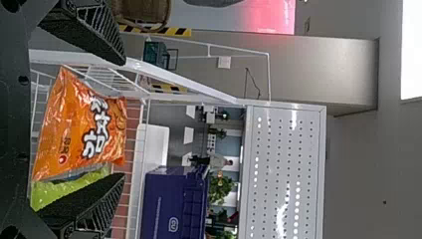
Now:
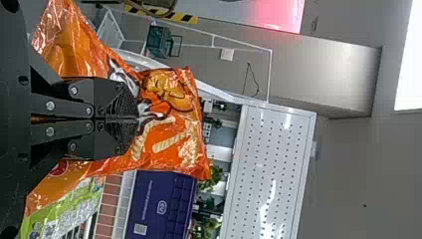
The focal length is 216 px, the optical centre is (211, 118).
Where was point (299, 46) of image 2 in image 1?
[295, 47]
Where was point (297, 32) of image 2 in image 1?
[291, 33]
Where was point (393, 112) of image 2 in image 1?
[400, 101]
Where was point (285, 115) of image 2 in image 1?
[292, 111]
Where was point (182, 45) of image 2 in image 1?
[179, 58]
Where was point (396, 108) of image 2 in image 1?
[403, 97]
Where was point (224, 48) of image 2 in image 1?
[220, 56]
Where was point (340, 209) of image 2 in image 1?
[359, 209]
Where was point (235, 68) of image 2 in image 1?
[234, 75]
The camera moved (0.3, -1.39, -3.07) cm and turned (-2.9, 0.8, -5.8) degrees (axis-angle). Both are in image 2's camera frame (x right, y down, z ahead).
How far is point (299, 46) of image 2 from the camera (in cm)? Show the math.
Match in image 1: (295, 47)
Lens distortion: small
Without the rotation = (295, 47) rotated by (2.9, -0.8, 5.8) degrees = (300, 44)
Disparity in y = 44 − 46 = -2 px, too small to triangulate
Depth by eye ≈ 221.7 cm
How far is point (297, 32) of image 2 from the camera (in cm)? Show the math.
Match in image 1: (291, 33)
Lens distortion: small
Without the rotation = (291, 33) rotated by (2.9, -0.8, 5.8) degrees = (298, 29)
Disparity in y = 29 − 32 = -3 px, too small to triangulate
Depth by eye ≈ 228.4 cm
